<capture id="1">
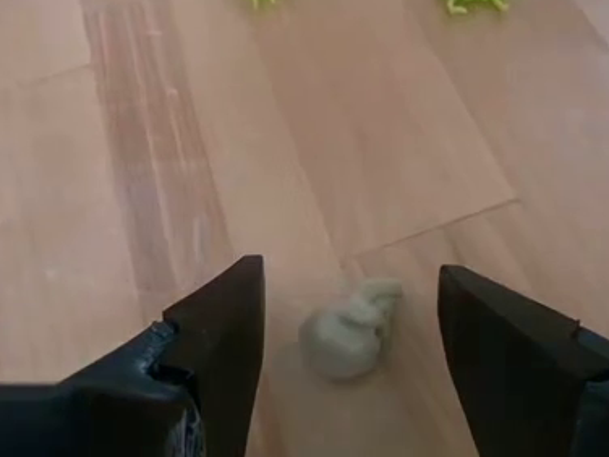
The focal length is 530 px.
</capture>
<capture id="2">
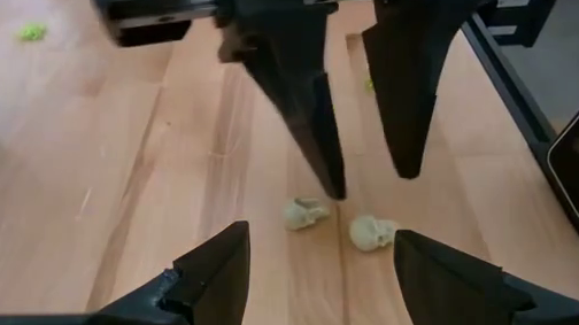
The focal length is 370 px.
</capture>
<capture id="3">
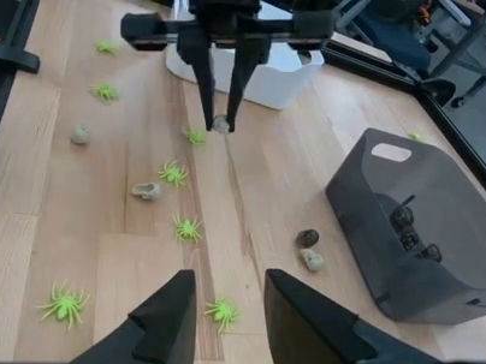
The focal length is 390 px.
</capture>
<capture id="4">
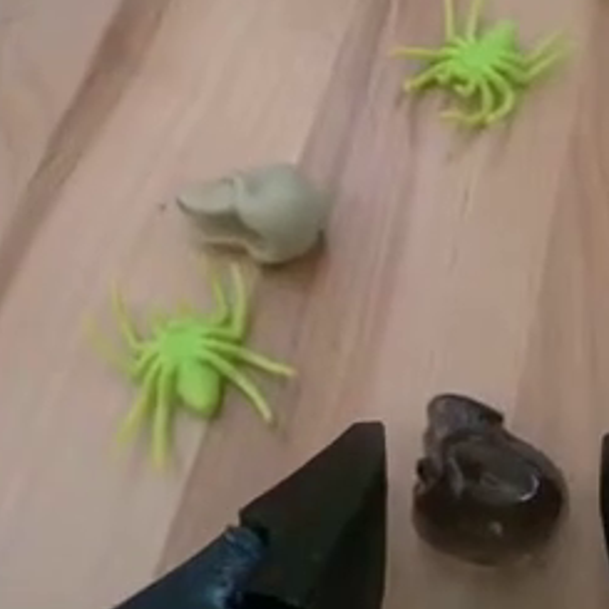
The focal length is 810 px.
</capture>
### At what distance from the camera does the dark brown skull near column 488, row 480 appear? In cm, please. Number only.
10.9

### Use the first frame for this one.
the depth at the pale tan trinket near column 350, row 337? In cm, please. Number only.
11.4

